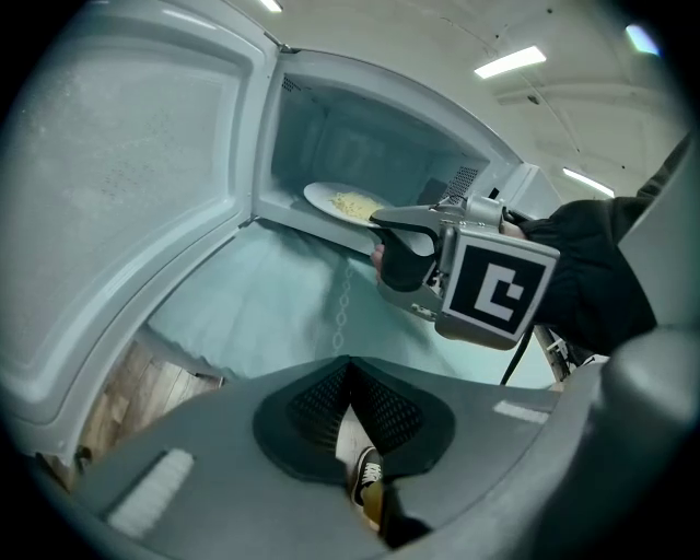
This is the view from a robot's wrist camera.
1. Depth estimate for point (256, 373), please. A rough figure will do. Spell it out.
eleven centimetres
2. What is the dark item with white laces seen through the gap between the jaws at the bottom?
A shoe
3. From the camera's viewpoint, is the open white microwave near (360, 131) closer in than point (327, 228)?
no
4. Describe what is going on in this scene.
A hand-held gripper with a square black-and-white marker on it is holding a plate of pale food at the opening of a microwave. The microwave's door is wide open, and it stands on a surface covered with a pale blue-green cloth. Part of another gripper's jaws fills the bottom of the view, with a shoe visible between them.
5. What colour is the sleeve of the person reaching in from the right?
Black
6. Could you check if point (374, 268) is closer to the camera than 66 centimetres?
yes
